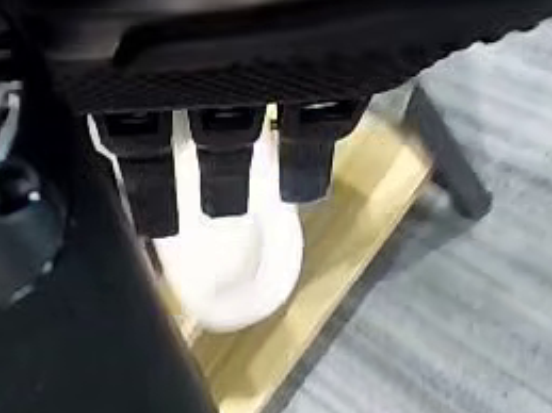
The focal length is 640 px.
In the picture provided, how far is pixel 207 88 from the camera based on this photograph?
0.221 ft

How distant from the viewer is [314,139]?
0.435 ft

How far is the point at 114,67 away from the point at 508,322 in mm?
630

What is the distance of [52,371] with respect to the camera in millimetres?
58

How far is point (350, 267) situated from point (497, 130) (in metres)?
0.21

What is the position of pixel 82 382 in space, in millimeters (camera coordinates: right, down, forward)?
(-19, 17, 59)

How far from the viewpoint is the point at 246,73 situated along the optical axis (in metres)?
0.07

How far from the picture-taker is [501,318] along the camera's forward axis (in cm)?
63.9

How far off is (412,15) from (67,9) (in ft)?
0.09

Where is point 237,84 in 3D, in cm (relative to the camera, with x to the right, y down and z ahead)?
(-0.4, -1.2, 6.8)

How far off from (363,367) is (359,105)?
598mm

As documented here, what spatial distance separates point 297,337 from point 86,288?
55.3 cm

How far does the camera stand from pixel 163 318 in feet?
0.22

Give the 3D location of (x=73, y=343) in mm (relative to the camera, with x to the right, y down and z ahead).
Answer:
(-19, 13, 58)

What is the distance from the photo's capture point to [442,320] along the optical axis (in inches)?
25.91

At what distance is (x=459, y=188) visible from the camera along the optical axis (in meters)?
0.58

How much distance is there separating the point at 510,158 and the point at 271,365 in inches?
11.80

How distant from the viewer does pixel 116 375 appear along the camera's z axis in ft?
0.20
